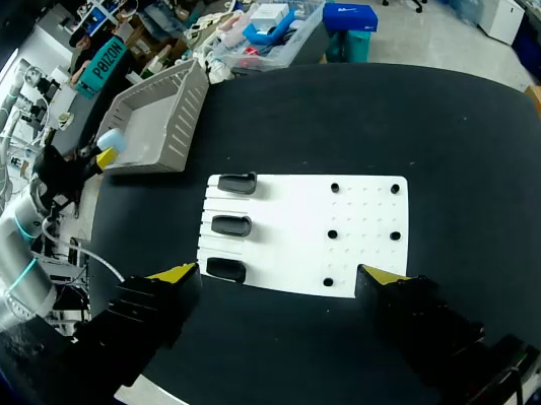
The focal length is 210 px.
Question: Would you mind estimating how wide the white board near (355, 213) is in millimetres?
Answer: 159

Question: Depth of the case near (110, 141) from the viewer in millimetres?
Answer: 272

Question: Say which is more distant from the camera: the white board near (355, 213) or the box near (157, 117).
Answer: box

